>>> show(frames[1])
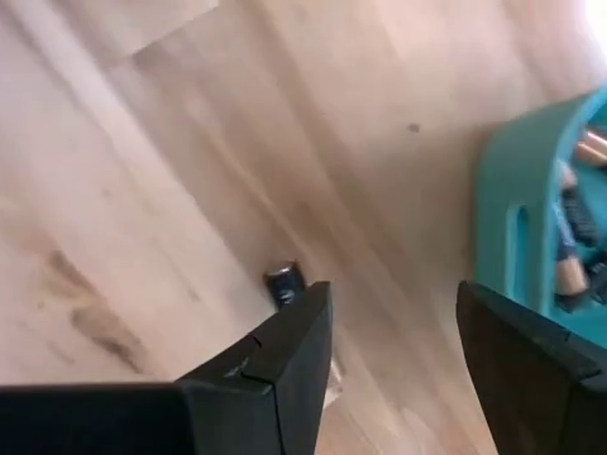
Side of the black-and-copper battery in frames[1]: right.
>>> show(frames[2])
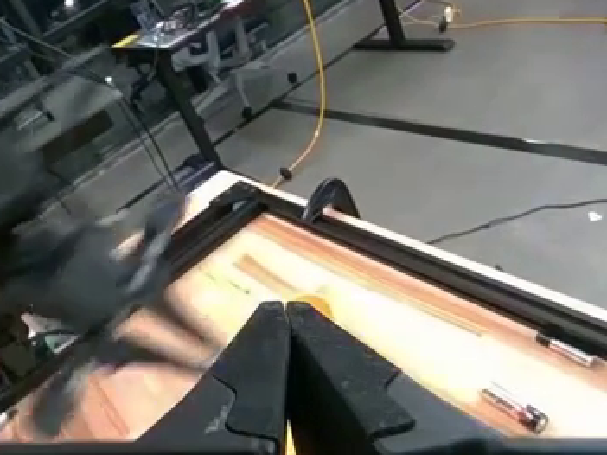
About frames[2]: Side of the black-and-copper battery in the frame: right.
